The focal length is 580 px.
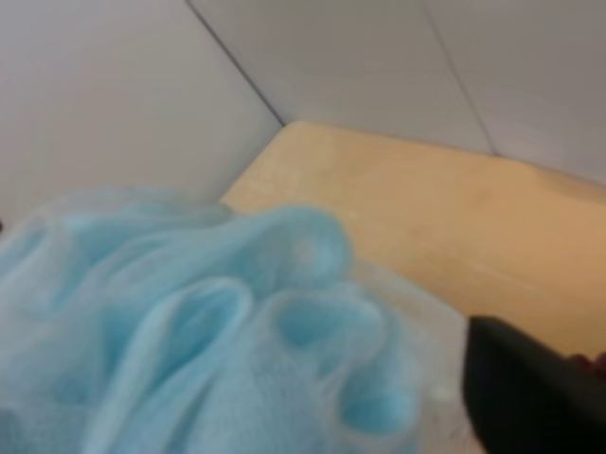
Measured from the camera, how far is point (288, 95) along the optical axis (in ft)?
2.560

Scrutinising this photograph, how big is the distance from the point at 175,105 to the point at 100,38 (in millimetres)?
122

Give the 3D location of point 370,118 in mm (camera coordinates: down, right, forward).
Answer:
(-141, 72, 678)

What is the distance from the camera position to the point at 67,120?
2.277ft

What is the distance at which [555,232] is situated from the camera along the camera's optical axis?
18.25 inches

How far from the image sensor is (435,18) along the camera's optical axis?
456mm

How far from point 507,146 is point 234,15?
37.0 cm

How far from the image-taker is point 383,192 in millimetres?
613

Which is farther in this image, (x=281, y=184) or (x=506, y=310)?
(x=281, y=184)

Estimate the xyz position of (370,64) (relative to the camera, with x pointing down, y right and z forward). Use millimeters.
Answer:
(-175, 62, 582)

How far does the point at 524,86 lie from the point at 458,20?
72 millimetres

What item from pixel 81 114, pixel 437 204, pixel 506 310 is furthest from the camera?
pixel 81 114

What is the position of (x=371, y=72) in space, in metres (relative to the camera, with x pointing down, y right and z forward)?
(-0.170, 0.064, 0.593)

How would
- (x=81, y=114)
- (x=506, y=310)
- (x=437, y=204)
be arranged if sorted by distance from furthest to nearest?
(x=81, y=114), (x=437, y=204), (x=506, y=310)

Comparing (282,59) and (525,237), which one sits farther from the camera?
(282,59)

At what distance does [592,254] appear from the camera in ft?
1.423

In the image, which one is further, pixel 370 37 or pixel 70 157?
pixel 70 157

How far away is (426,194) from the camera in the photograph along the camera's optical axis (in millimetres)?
576

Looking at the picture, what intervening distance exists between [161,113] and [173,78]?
4.9 centimetres

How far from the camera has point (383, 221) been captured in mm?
584

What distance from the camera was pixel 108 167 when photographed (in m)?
0.743

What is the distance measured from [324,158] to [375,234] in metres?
0.176

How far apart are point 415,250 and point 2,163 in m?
0.478
